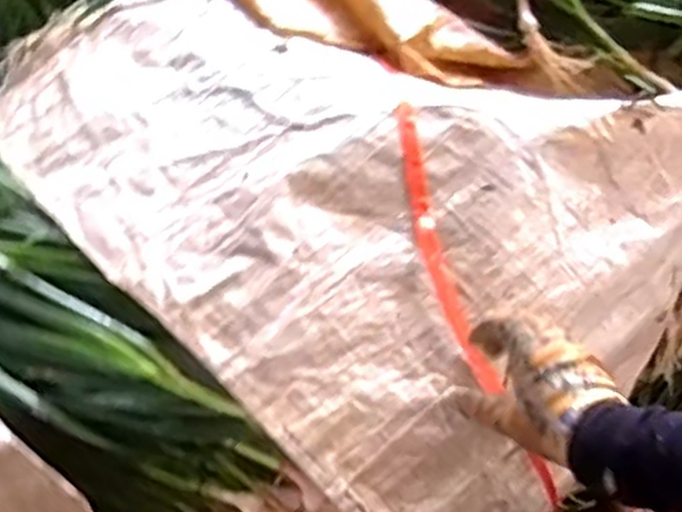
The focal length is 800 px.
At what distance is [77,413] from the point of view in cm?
64.5

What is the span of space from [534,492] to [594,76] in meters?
0.42

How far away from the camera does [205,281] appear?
0.65m

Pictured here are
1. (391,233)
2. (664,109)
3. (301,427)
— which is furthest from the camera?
(664,109)

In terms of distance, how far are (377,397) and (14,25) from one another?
27.66 inches

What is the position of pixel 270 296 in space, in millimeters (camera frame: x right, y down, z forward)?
(-54, 32, 634)

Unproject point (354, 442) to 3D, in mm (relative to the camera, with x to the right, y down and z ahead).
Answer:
(10, 139, 594)

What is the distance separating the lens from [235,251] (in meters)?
0.66

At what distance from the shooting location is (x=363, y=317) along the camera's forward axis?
2.070 ft

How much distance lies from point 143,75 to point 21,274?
0.23 metres

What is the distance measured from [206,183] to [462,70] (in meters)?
0.29

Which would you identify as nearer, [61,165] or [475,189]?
[475,189]

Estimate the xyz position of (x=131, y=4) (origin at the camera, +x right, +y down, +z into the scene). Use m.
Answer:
(-0.219, -0.264, 0.893)

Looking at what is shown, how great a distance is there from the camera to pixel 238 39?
79.4cm

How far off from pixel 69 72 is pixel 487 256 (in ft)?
1.53

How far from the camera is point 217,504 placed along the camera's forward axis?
0.62m

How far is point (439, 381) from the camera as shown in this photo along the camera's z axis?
61.1cm

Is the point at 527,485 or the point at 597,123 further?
the point at 597,123

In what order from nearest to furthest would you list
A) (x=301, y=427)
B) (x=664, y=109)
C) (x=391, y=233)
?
1. (x=301, y=427)
2. (x=391, y=233)
3. (x=664, y=109)

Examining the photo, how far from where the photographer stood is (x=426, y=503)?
1.933ft

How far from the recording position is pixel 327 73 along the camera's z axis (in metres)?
0.75

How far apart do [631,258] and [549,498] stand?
0.22 m
